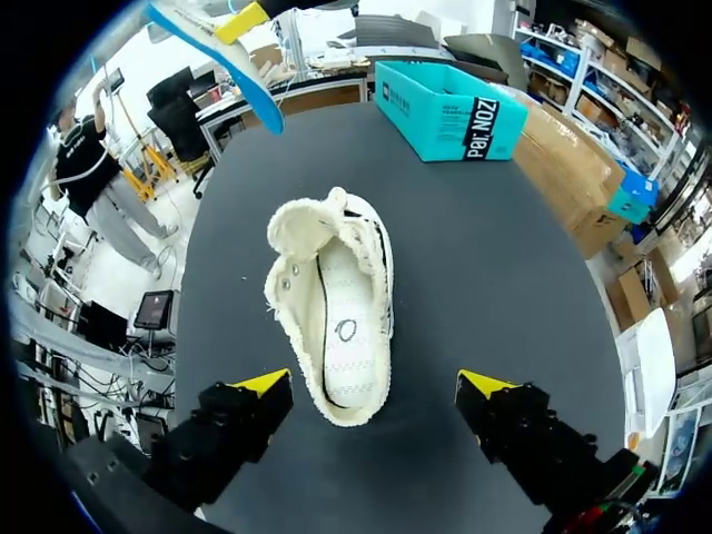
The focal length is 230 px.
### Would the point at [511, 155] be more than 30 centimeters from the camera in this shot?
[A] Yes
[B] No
A

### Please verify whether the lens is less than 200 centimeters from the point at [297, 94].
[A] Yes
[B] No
A

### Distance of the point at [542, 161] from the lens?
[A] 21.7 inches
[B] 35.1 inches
A

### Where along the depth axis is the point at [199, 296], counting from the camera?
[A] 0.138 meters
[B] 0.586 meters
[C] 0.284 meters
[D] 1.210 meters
C

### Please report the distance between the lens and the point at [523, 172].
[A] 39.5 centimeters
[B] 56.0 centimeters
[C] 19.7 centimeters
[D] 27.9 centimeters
A

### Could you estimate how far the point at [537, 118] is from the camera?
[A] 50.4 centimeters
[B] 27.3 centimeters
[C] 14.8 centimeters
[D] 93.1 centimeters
A

